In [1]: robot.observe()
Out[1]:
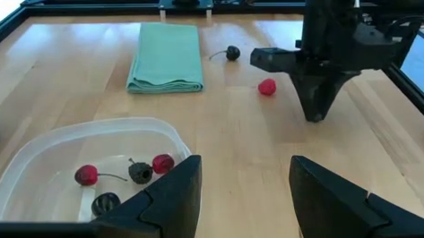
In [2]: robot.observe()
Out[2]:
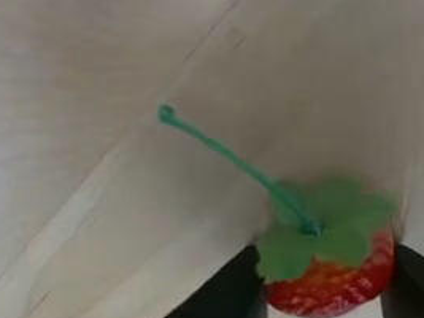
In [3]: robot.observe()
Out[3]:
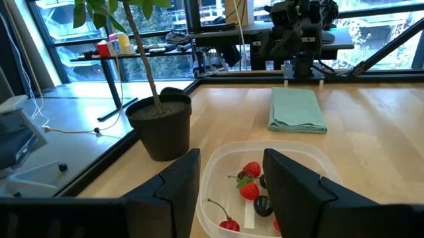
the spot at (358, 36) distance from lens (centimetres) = 280.6
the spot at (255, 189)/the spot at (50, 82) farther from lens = spot at (50, 82)
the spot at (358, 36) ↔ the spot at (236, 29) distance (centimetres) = 258.5
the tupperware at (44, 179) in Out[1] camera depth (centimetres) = 31.1
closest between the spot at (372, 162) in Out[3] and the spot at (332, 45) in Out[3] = spot at (372, 162) in Out[3]
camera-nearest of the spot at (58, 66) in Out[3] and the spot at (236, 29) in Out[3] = spot at (236, 29) in Out[3]
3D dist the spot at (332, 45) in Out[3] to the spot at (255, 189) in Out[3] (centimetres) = 81.8
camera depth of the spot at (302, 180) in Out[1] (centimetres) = 9.1
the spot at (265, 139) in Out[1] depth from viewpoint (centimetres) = 36.8
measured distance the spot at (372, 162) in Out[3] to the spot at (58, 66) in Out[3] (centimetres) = 456.9
